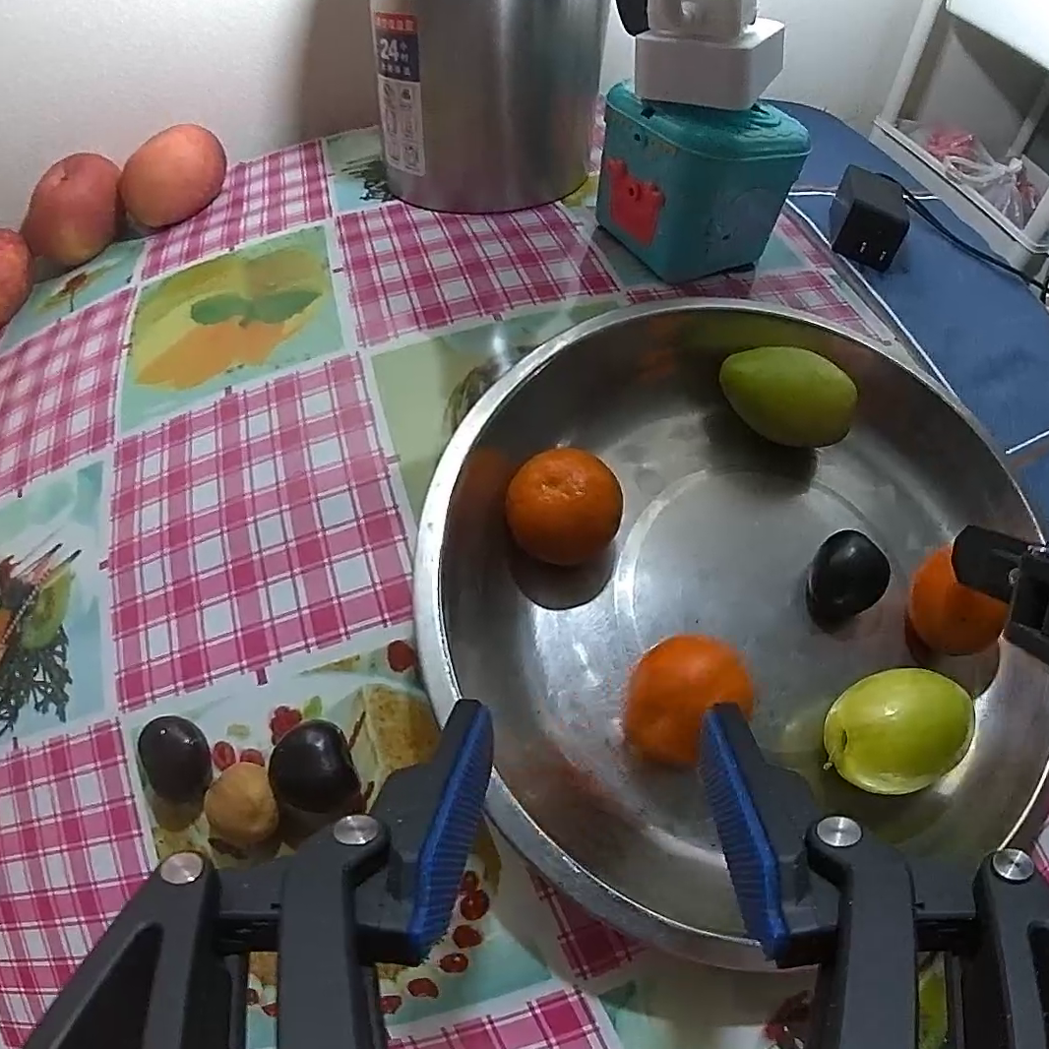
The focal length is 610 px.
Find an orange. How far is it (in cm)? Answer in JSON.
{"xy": [680, 678], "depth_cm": 15.9}
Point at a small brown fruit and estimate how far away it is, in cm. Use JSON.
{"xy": [243, 811], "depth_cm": 13.9}
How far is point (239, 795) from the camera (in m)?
0.140
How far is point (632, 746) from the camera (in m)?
0.176
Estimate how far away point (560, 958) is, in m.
0.147
